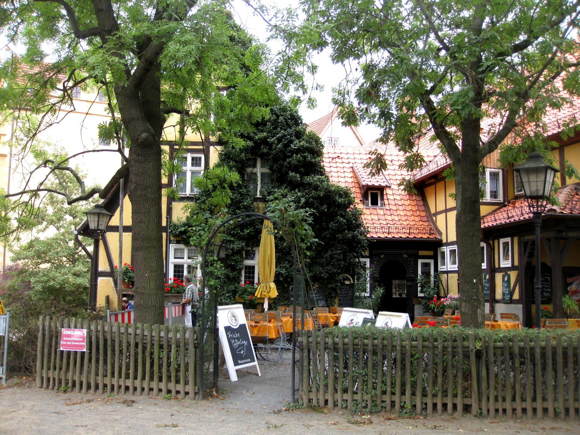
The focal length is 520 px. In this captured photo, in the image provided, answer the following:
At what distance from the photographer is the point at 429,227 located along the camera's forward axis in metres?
20.7

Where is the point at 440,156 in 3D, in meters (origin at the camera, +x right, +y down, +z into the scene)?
(6.28, -2.56, 21.56)

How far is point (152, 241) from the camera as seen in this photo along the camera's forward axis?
9.02 m

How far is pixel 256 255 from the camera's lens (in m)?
18.7

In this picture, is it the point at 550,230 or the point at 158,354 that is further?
the point at 550,230

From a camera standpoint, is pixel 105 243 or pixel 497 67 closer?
pixel 497 67

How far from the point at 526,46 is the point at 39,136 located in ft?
80.6

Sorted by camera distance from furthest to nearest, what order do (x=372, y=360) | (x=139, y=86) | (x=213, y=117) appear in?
(x=213, y=117), (x=139, y=86), (x=372, y=360)

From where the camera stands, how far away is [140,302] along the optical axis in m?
8.87

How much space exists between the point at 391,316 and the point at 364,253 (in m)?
8.85

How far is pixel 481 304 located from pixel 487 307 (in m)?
10.4

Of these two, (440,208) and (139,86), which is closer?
(139,86)

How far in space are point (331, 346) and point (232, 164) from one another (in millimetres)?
11639

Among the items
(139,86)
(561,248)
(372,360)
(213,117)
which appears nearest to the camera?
(372,360)

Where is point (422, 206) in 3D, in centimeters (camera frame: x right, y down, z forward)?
(555, -45, 2167)

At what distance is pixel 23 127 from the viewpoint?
12102 mm

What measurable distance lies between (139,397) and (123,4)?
24.6 ft

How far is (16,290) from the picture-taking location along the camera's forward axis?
63.5 ft

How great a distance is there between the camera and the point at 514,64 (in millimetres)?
8875

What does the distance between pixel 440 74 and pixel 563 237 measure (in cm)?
758

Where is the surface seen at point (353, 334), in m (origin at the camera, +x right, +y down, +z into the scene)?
(0.93, 1.71, 7.60)

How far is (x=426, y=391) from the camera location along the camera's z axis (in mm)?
7461

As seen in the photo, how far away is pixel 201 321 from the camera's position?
27.2ft
